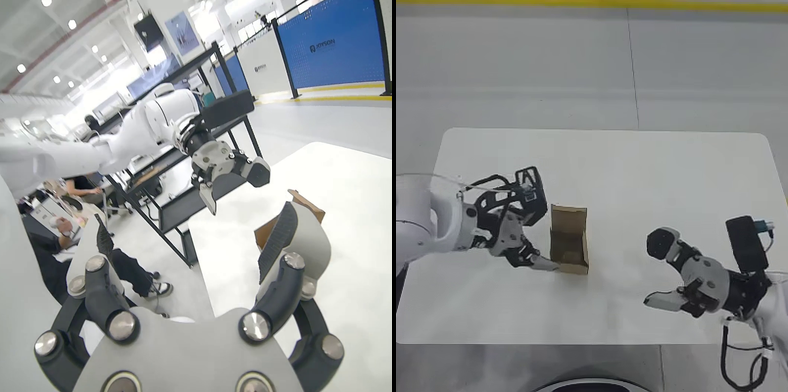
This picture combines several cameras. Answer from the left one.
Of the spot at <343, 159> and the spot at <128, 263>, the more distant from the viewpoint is the spot at <128, 263>.
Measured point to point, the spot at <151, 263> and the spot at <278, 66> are 330.8 cm apart.
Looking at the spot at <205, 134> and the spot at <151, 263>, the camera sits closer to the spot at <205, 134>.
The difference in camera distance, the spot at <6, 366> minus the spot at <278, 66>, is -253.1 cm.
